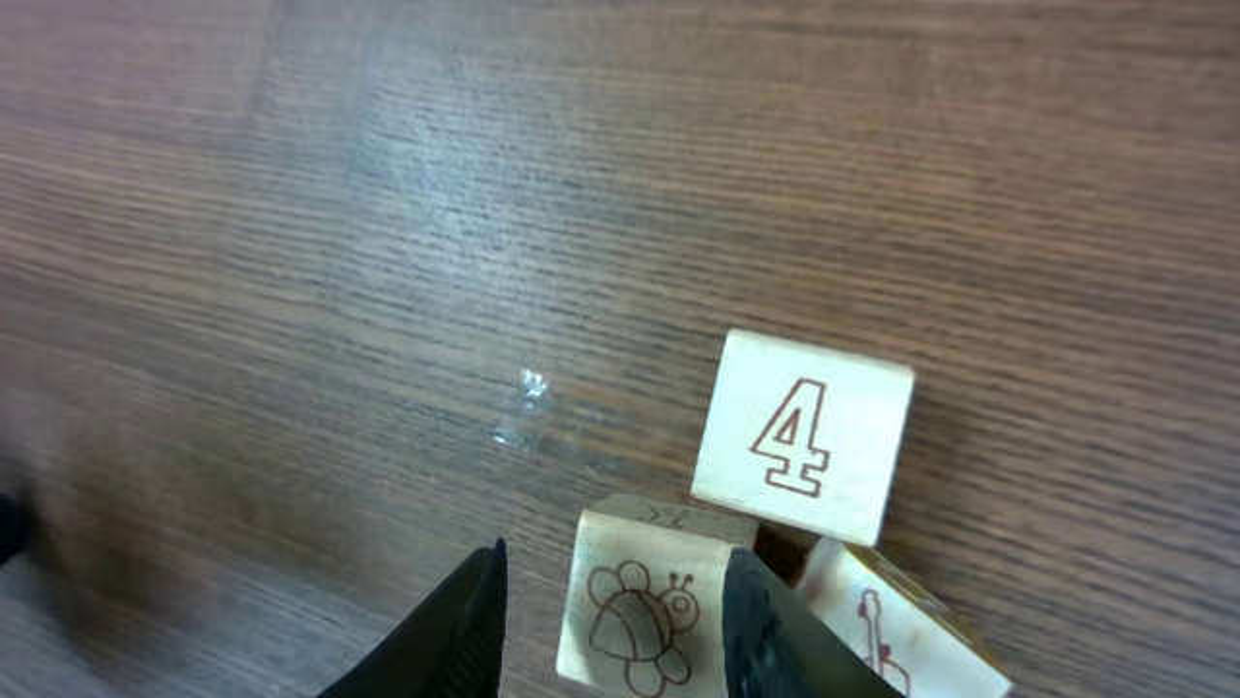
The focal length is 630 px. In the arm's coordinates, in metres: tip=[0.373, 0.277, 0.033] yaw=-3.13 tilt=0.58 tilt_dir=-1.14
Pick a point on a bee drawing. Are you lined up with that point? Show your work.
Bee drawing: pixel (640, 619)
Spot straight below the gripper: (632, 558)
Error right in the picture ≈ 0.002 m
Error up in the picture ≈ -0.010 m
Picture right, in the arm's axes = (cos(yaw), sin(yaw)) = (cos(-3.13), sin(-3.13)) = (-1.000, -0.012)
Picture up, in the arm's axes = (-sin(yaw), cos(yaw)) = (0.012, -1.000)
Move = error right * picture right + error up * picture up = 0.002 * (-1.000, -0.012) + (-0.010) * (0.012, -1.000) = (-0.002, 0.010) m
New position = tip + move = (0.373, 0.277) + (-0.002, 0.010) = (0.371, 0.287) m
Length of the move = sqrt((-0.002)^2 + 0.010^2) = 0.010 m
Lined up (within 0.02 m)? 0.010 < 0.02, so yes
